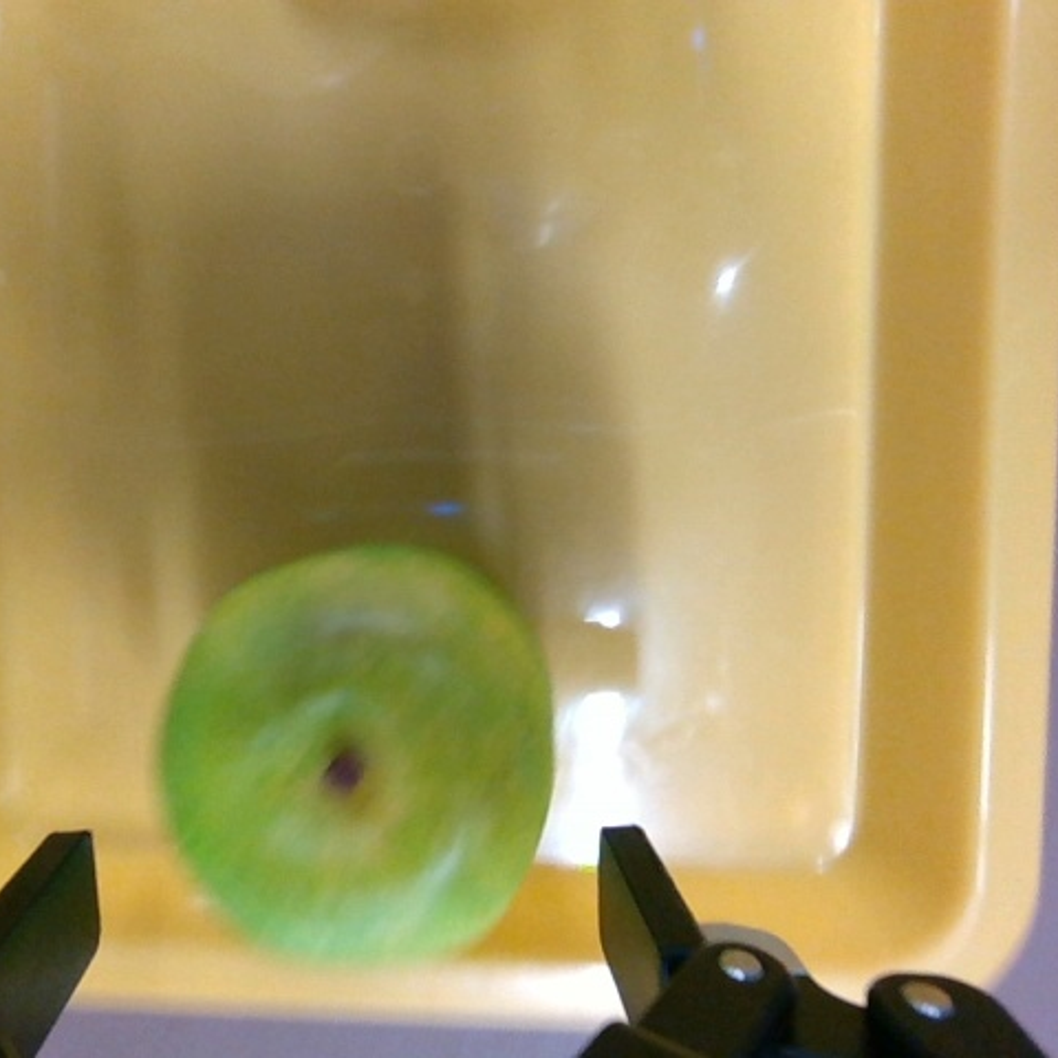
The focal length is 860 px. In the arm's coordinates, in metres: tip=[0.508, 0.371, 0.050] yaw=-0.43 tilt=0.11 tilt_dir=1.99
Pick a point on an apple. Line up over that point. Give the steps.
Apple: pixel (353, 754)
Spot straight below the gripper: (348, 842)
Offset right in the picture ≈ 0.004 m
Offset up in the picture ≈ 0.024 m
Picture right, in the arm's axes = (cos(yaw), sin(yaw)) = (cos(-0.43), sin(-0.43)) = (0.909, -0.417)
Picture up, in the arm's axes = (-sin(yaw), cos(yaw)) = (0.417, 0.909)
Move = offset right × picture right + offset up × picture up = 0.004 × (0.909, -0.417) + 0.024 × (0.417, 0.909) = (0.014, 0.020) m
Target = tip + move = (0.508, 0.371) + (0.014, 0.020) = (0.522, 0.391) m
Distance to move = √(0.014² + 0.020²) = 0.024 m
Lined up before moving (within 0.02 m)? 0.024 ≥ 0.02, so no
